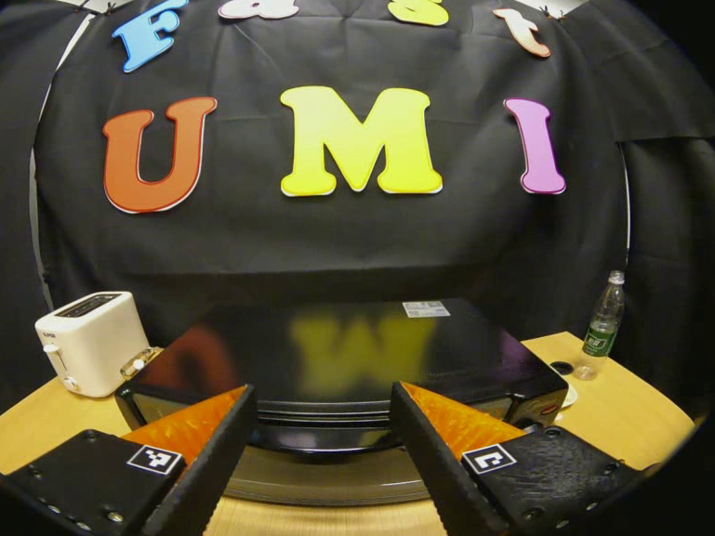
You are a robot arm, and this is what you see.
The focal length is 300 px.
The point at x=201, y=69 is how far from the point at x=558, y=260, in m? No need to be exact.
0.98
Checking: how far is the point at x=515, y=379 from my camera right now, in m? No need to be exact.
0.17
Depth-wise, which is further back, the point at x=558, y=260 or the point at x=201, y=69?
point at x=558, y=260
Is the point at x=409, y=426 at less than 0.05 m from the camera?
No.
